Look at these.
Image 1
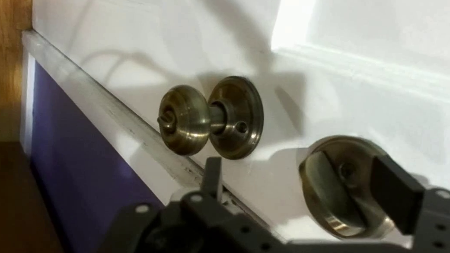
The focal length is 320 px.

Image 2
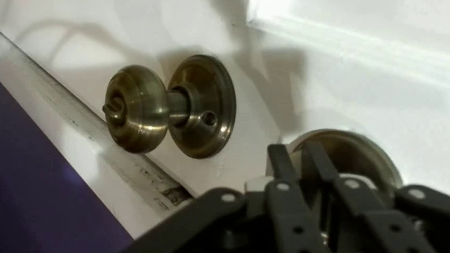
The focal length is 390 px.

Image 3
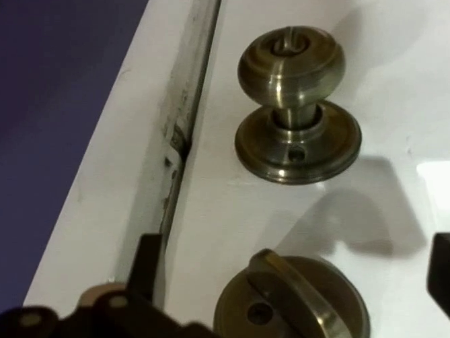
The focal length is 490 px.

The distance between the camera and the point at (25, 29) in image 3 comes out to 42.4 cm.
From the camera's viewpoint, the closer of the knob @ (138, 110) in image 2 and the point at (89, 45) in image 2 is the knob @ (138, 110) in image 2.
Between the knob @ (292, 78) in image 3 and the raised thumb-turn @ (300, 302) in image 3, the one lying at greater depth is the knob.
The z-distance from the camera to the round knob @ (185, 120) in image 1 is 21.9 cm.
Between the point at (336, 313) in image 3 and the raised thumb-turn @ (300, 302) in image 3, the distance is 1.3 cm.
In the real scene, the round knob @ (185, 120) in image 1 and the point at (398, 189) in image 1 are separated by 13.7 cm, point to point.
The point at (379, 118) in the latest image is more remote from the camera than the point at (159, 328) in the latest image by 18.7 cm.
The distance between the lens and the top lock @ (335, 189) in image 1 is 17.6 cm.
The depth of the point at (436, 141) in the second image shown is 15.8 cm.
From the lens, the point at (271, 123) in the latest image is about 26.4 cm away.
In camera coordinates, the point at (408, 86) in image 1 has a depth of 16.4 cm.
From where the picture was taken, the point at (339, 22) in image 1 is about 20.4 cm away.
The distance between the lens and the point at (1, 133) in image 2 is 61.2 cm.
